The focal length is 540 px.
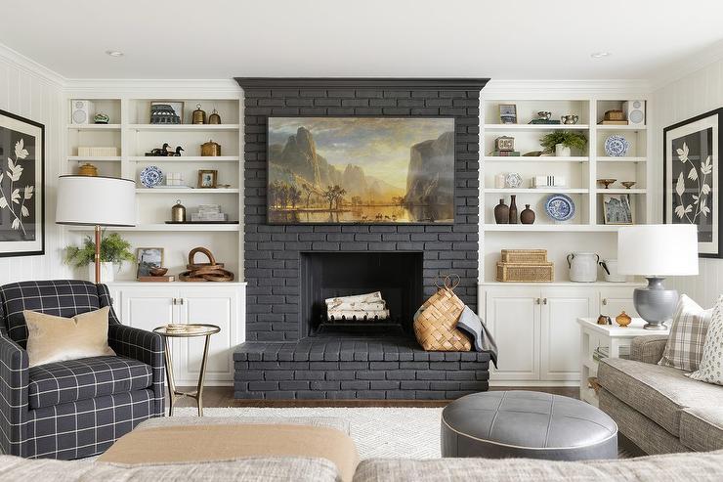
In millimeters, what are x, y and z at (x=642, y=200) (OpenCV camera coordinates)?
(2417, -345, 4656)

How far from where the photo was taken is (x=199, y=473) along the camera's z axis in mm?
801

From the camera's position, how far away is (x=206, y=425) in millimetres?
1812

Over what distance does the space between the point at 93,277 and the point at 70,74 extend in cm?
166

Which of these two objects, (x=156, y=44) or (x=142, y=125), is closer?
(x=156, y=44)

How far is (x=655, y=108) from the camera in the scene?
14.7ft

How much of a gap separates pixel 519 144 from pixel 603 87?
31.5 inches

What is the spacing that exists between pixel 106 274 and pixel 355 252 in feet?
6.79

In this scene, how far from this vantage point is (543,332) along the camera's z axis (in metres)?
4.39

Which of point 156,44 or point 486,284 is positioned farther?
point 486,284

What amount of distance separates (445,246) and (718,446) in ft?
8.62

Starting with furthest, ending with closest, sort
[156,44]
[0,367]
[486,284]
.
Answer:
[486,284] → [156,44] → [0,367]

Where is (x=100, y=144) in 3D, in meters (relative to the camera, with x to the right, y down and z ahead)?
(-2.30, -0.85, 4.76)

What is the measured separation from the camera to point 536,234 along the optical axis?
4797mm

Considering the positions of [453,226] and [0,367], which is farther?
[453,226]

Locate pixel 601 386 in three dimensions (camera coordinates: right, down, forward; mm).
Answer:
(1420, 862, 3203)

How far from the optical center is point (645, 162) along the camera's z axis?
180 inches

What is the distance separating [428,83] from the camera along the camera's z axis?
4414mm

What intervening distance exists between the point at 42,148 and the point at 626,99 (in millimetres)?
4766

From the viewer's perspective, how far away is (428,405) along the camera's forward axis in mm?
3969

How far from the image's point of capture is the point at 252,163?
4.48 metres

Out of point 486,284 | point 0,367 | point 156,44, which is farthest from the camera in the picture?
point 486,284

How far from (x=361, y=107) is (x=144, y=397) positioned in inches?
107
